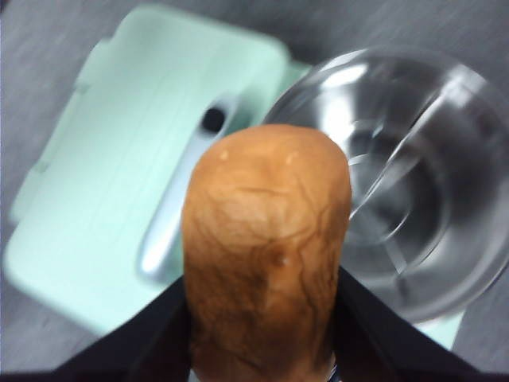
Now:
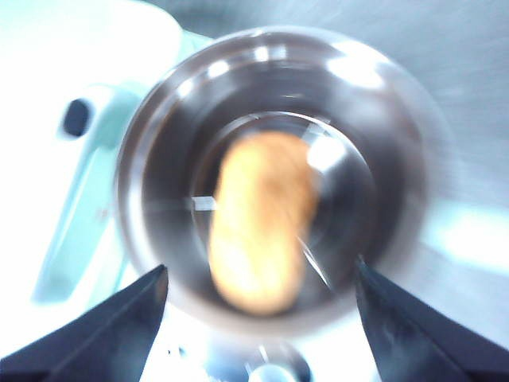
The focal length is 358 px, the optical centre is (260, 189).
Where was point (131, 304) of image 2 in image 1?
on the gripper
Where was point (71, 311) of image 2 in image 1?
hidden
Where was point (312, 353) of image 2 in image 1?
hidden
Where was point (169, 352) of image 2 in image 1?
hidden
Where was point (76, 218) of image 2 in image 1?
hidden
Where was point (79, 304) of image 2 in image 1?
hidden
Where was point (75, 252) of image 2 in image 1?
hidden
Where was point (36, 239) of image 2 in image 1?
[171, 214]
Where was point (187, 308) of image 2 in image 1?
hidden
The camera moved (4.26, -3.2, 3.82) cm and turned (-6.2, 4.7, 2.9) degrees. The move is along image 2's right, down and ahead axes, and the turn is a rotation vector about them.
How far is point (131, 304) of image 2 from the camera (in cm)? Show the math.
Match in image 1: it moves with the camera, so can't triangulate
Depth by eye ≈ 9.4 cm
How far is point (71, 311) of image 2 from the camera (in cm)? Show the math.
Match in image 1: hidden, so can't triangulate
Depth by eye ≈ 23.2 cm
